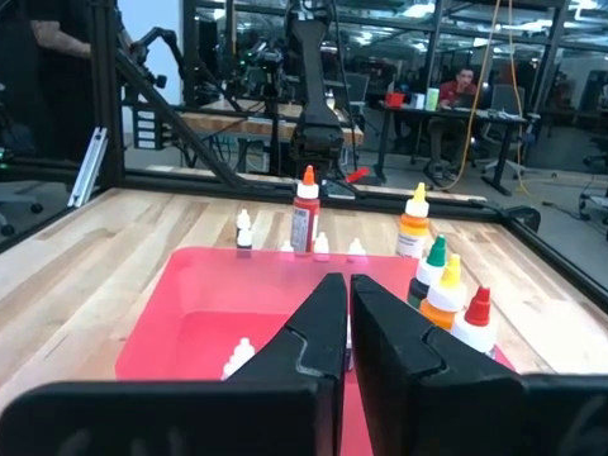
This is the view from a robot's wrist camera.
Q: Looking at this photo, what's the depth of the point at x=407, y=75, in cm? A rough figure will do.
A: approximately 417 centimetres
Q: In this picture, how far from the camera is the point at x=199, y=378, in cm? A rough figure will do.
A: approximately 33 centimetres
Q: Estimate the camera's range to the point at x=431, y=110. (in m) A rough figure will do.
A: approximately 3.93 metres
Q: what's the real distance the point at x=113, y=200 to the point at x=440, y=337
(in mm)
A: approximately 732 millimetres
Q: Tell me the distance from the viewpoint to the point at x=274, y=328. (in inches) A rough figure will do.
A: approximately 16 inches
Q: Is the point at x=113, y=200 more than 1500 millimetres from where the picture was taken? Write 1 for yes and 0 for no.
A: 0
